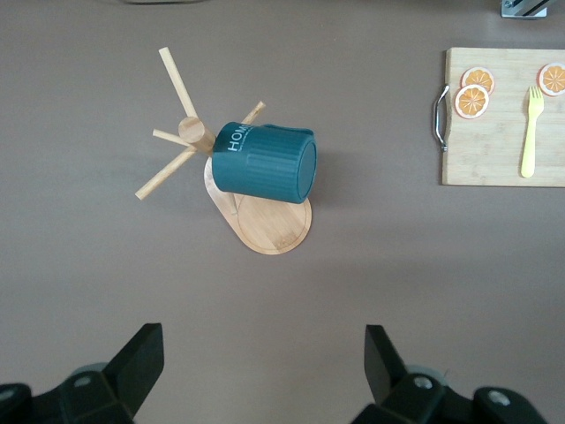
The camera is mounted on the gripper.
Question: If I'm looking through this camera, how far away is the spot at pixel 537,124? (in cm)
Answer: Approximately 60.2 cm.

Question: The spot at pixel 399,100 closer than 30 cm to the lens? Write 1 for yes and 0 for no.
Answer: 0

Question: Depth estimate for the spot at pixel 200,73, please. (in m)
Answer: Approximately 0.594 m.

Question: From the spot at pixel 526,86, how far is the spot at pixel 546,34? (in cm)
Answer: Approximately 10.5 cm.

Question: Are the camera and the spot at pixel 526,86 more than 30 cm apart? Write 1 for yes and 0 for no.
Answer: 1

